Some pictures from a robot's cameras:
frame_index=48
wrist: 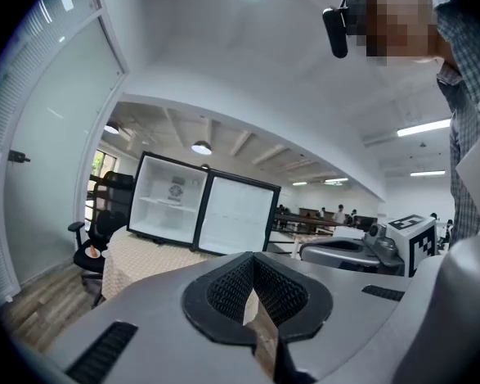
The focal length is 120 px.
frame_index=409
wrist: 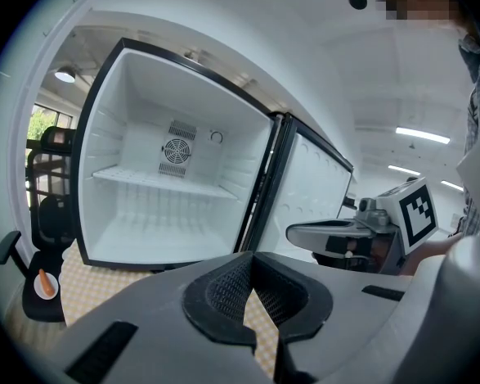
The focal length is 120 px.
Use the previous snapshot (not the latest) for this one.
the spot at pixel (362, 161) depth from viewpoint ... 2.47 m
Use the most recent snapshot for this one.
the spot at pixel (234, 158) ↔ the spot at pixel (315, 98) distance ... 2.03 m
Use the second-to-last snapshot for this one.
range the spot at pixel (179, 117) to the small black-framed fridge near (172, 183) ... 3.93 m
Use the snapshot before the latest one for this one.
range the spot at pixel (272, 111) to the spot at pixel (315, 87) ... 1.17 m
